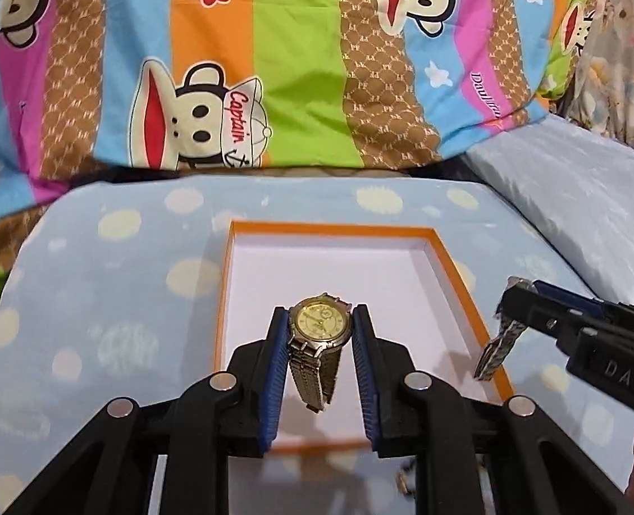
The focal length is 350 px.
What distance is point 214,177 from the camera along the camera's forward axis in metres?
0.420

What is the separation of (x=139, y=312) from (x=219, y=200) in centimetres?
17.1

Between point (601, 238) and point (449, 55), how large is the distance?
0.453 m

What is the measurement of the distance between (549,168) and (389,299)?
463 mm

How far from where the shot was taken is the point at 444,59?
22.35 inches

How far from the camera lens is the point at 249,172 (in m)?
0.486

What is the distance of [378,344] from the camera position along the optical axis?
0.312 ft

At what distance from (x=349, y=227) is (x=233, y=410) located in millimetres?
279

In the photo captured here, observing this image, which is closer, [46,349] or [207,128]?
[46,349]

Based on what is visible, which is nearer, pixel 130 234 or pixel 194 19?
pixel 130 234

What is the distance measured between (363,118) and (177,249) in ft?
1.202

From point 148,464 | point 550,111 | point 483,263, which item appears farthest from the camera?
point 550,111

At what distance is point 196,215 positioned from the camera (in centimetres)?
36.0

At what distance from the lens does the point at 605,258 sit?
349 mm

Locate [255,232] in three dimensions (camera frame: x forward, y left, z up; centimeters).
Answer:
(32.5, 5.9, 2.4)

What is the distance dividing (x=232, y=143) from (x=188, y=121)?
73 millimetres

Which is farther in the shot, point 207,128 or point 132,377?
point 207,128

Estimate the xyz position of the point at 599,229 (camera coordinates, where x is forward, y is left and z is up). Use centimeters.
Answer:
(39.9, -43.3, 3.0)

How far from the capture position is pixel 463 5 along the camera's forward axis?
533 millimetres

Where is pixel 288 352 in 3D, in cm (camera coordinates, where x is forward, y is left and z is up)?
(11.1, 0.9, -3.1)

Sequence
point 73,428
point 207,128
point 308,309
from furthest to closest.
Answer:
point 207,128, point 73,428, point 308,309

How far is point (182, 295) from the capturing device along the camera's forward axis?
0.281 metres

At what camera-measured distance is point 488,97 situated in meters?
0.606
